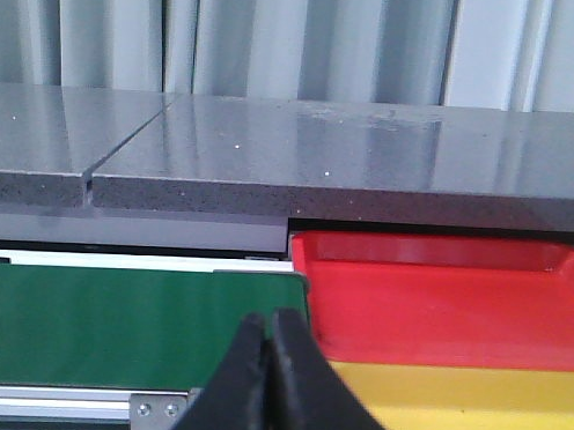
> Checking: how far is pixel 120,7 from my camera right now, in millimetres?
1144 millimetres
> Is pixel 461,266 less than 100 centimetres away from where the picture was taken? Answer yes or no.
yes
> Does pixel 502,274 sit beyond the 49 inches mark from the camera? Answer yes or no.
no
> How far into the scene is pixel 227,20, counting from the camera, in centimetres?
117.4 centimetres
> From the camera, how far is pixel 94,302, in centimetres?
41.4 centimetres
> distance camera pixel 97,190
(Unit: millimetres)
621 millimetres
